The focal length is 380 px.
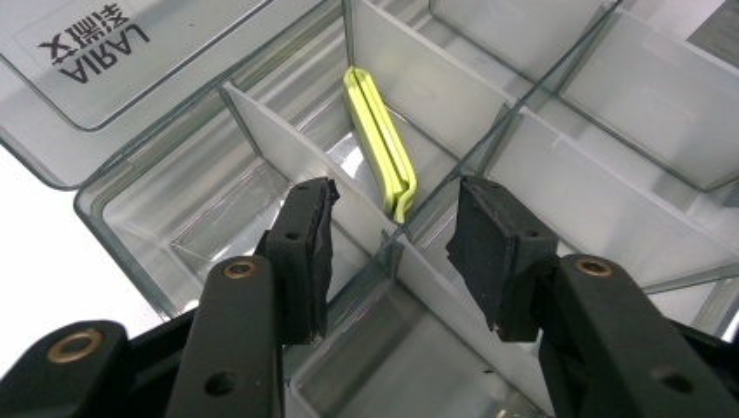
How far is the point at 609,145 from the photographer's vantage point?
141 mm

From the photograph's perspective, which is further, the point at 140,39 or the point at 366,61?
the point at 140,39

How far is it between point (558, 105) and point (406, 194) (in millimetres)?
76

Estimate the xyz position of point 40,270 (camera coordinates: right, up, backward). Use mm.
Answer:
(-113, -21, -128)

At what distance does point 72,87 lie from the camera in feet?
0.512

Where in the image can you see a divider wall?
(349, 204)

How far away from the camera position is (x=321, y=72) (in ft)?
0.499

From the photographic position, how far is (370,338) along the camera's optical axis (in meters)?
0.117

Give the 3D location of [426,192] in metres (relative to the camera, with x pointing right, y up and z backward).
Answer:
(0.020, 0.006, -0.135)

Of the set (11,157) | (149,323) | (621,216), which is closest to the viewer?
(621,216)

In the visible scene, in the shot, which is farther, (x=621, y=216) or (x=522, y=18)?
(x=522, y=18)

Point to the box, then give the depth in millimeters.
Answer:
[157,209], 133 millimeters

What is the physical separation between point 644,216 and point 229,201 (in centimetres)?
12.6

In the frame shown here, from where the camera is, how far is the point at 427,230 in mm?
127

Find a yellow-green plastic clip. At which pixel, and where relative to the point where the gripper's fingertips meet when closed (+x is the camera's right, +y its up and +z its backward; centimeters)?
(380, 145), offset (-0.6, 2.3, -1.5)

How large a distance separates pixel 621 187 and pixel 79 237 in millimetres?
170

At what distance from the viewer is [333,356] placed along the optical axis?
4.55 inches

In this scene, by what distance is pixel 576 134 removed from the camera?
0.467 feet

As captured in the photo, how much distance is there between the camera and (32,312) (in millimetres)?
124

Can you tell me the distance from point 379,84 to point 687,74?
9.5cm
